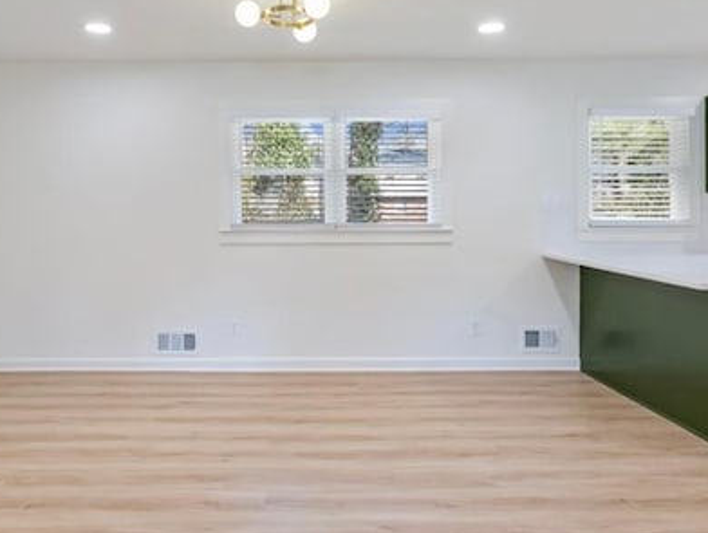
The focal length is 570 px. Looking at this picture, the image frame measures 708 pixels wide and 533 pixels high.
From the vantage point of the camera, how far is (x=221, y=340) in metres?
4.66

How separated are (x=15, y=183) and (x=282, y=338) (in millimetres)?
2517

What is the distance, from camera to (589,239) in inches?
192

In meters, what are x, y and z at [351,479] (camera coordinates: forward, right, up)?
(2.90, -0.03, -1.01)

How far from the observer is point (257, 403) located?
12.9 feet

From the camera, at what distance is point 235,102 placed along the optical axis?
4485 mm

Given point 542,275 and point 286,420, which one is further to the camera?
point 542,275

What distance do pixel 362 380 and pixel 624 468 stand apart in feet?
6.28

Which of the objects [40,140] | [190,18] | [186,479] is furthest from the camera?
[40,140]

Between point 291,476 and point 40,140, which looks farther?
point 40,140

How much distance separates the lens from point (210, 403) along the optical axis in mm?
3906

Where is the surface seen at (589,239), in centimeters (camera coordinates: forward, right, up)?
(488, 188, 24)

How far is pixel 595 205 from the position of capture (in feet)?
16.0

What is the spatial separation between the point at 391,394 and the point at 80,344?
2.51m

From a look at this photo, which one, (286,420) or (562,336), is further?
(562,336)

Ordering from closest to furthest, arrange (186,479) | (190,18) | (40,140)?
(186,479), (190,18), (40,140)

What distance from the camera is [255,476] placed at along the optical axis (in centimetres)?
288

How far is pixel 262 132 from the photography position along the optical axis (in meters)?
4.60

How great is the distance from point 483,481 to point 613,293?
6.89ft

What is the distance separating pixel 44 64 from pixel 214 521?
3780mm

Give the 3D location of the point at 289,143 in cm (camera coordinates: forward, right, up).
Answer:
(462, -53, 102)

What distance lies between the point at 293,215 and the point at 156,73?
63.5 inches

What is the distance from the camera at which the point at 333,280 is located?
4.71m
